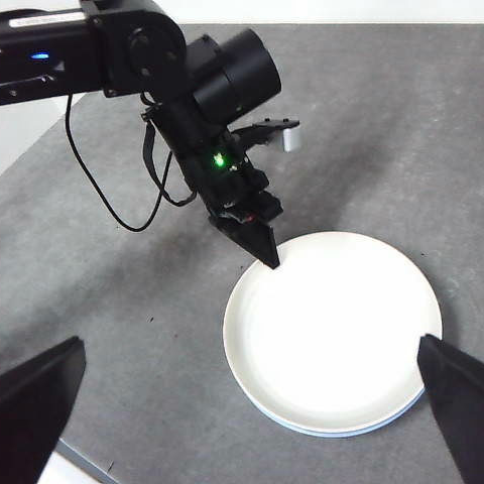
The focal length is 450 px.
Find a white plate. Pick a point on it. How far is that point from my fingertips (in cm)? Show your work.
Where the fingertips would meet: at (254, 349), depth ≈ 12.3 cm
White plate: at (322, 330), depth ≈ 46.2 cm
Forward = object depth − fingertip depth = 46.2 − 12.3 = 33.9 cm
Right of the fingertips ≈ 7.1 cm
Down from the fingertips ≈ 6.2 cm
Total distance = √(forward² + right² + down²) = √(33.9² + 7.1² + 6.2²) = 35.2 cm
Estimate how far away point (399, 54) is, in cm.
71.2
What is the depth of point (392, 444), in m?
0.385
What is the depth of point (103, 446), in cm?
45.4
